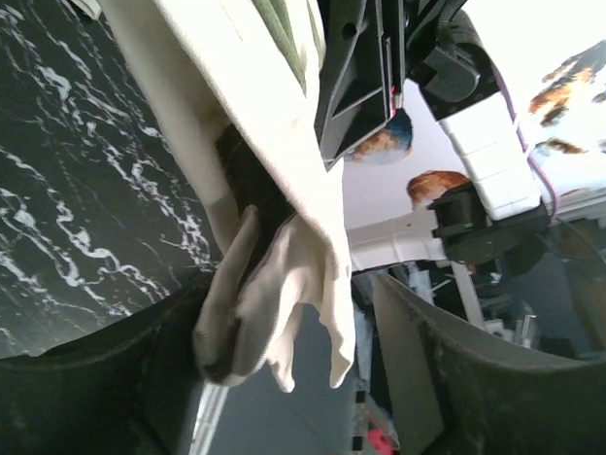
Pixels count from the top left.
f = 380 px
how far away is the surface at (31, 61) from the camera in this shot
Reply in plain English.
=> Relative to the camera, the surface at (31, 61) sits at a depth of 0.437 m.
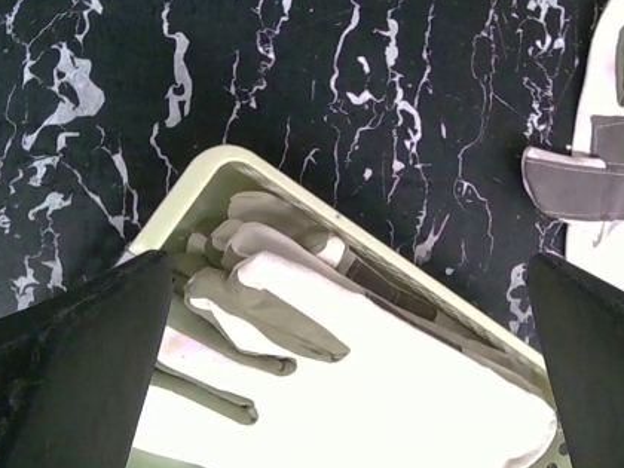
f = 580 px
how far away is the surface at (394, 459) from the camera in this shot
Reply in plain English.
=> Relative to the camera, the surface at (394, 459) sits at a depth of 0.353 m.
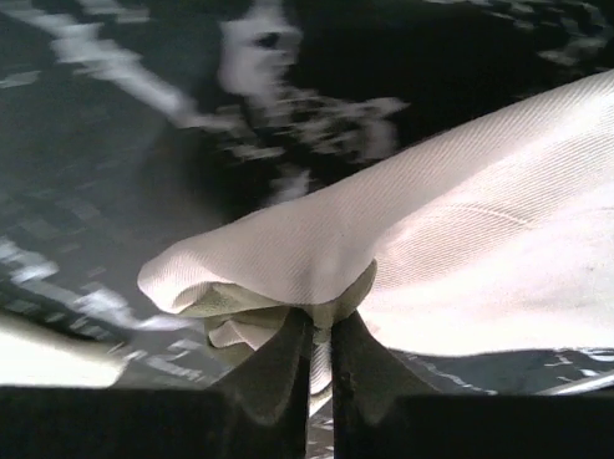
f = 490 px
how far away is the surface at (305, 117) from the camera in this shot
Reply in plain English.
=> Relative to the camera, the surface at (305, 117) sits at a depth of 0.124 m.
